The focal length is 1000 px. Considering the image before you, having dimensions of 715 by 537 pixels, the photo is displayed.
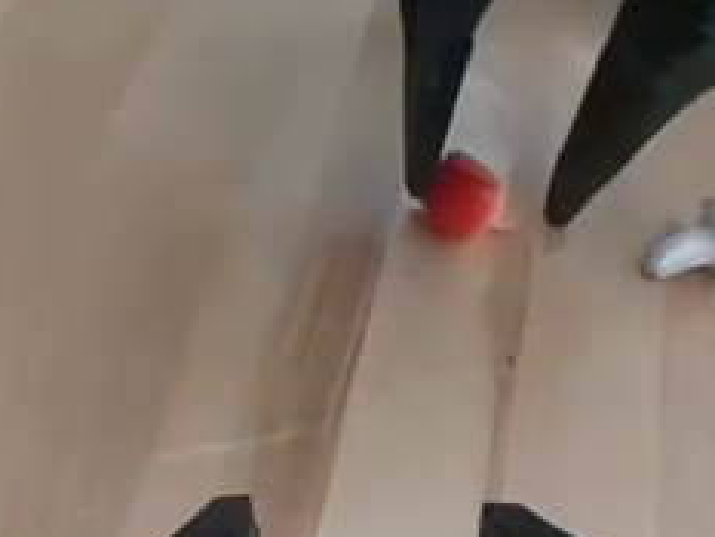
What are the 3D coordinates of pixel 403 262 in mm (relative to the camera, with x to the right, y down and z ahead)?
(13, -1, 310)

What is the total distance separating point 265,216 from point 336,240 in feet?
0.075

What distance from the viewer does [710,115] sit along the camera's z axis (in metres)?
0.406

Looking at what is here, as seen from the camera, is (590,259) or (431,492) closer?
(431,492)

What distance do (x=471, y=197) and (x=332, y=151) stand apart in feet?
0.159

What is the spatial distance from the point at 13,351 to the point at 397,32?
196 mm

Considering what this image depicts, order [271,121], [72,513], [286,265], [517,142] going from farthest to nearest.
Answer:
[517,142] → [271,121] → [286,265] → [72,513]

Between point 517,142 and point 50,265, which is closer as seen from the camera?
point 50,265

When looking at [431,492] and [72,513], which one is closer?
[72,513]

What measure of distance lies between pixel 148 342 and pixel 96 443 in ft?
0.111

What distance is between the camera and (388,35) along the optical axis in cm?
37.6

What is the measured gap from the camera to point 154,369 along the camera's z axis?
26.0 centimetres

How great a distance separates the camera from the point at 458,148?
13.77 inches

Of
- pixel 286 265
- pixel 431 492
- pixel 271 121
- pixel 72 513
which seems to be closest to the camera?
pixel 72 513

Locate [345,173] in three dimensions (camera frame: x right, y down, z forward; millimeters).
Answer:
(-5, -30, 326)

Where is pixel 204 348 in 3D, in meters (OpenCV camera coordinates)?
(-0.042, 0.022, 0.269)

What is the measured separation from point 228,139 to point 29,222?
0.072 m

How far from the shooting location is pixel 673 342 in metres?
0.324

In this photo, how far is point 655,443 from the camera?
0.297 meters

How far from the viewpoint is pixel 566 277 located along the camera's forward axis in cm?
32.8

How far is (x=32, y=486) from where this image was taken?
230mm

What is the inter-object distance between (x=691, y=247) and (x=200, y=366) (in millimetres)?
170

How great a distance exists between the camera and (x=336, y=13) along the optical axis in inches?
14.76
